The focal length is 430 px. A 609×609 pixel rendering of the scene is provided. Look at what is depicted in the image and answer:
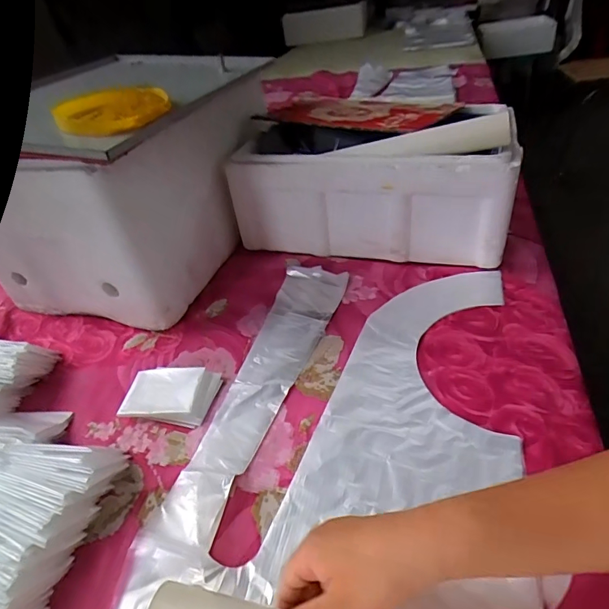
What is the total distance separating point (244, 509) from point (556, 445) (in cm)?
28.9

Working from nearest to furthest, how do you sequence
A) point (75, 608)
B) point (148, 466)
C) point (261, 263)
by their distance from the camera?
point (75, 608), point (148, 466), point (261, 263)

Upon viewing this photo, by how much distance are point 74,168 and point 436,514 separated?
1.464 ft

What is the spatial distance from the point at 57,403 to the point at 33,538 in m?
0.19

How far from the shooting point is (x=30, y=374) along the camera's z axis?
0.51 metres

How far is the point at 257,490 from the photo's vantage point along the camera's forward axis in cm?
39.7

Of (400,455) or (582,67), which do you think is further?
(582,67)

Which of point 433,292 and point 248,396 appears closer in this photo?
point 248,396

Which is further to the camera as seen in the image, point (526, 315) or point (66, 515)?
point (526, 315)

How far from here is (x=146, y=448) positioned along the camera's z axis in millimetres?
445

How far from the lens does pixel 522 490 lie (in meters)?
0.27

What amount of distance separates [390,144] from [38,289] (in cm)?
51.6

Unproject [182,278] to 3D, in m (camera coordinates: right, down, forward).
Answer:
(-0.166, -0.036, 0.584)

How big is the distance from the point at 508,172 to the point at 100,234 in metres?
0.48

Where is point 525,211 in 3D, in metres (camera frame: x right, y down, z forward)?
(0.369, -0.156, 0.720)

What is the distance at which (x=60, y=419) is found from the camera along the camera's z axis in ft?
1.56

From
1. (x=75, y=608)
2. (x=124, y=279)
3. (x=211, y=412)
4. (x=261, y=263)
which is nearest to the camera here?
(x=75, y=608)

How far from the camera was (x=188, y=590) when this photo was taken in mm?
312

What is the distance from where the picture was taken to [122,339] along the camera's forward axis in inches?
22.66

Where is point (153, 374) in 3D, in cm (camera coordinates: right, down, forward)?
(-17.5, 8.1, 50.2)

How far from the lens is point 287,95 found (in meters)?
1.44

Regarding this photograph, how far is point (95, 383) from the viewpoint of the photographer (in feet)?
1.71

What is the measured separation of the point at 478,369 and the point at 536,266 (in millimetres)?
228
